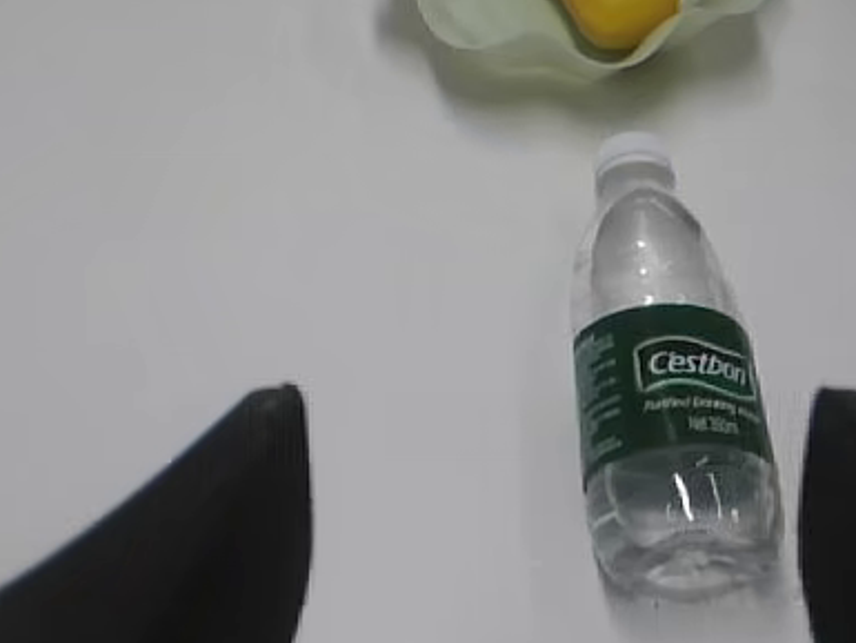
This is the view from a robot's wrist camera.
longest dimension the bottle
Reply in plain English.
About 17.1 centimetres.

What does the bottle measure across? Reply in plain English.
Best guess: 5.8 centimetres.

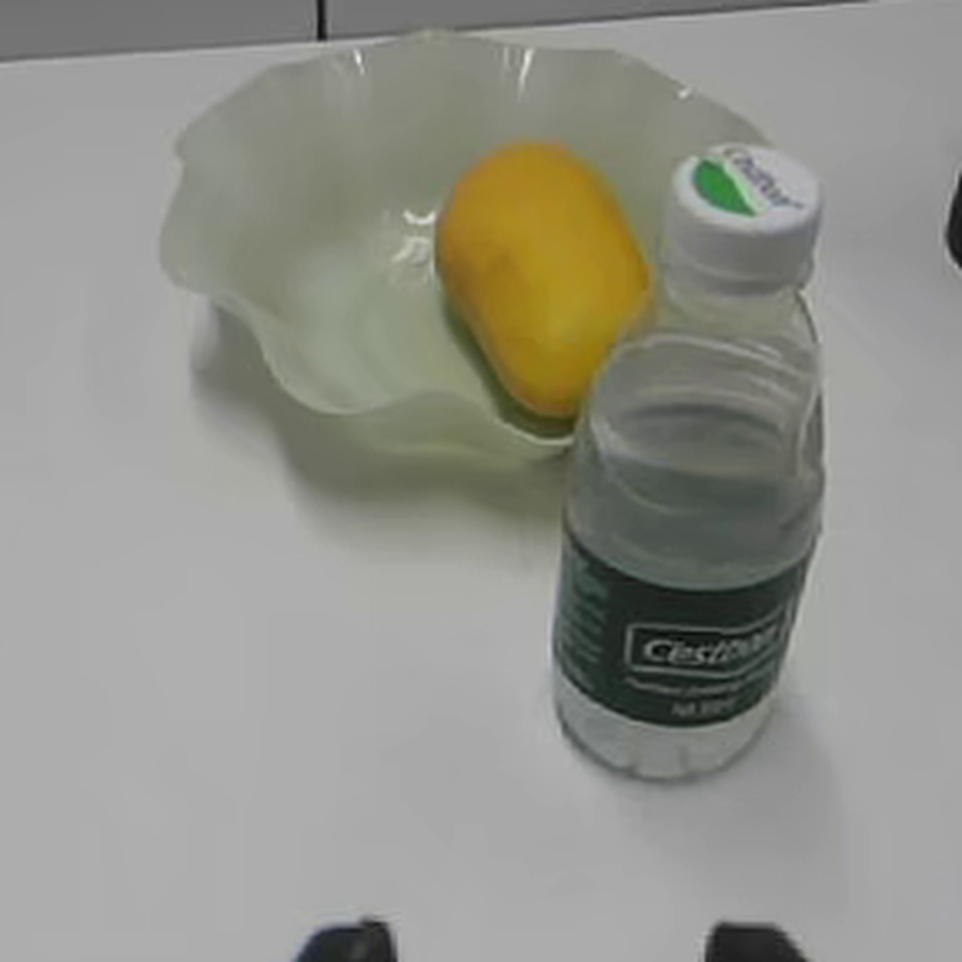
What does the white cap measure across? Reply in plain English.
Best guess: 3.0 centimetres.

